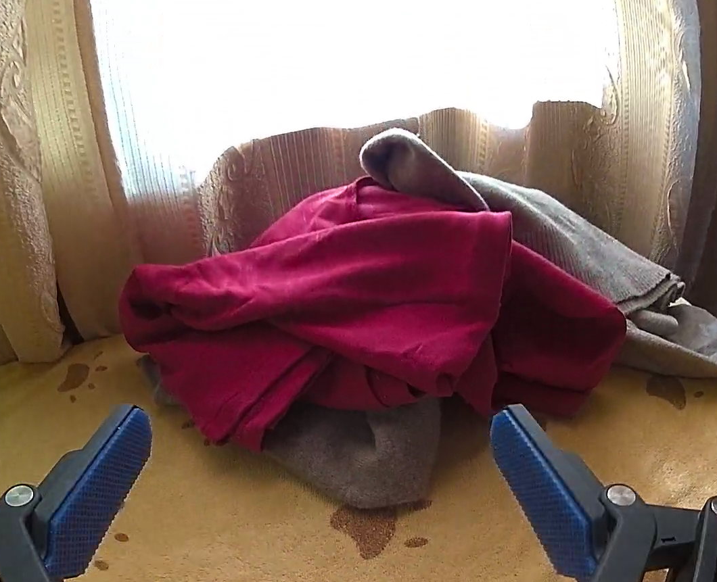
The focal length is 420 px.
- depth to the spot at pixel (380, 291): 0.254 meters.
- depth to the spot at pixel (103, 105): 0.278 meters.
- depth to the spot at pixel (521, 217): 0.299 meters.
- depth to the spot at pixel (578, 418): 0.265 meters.
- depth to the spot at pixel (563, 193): 0.544 meters.
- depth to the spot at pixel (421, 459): 0.235 meters.
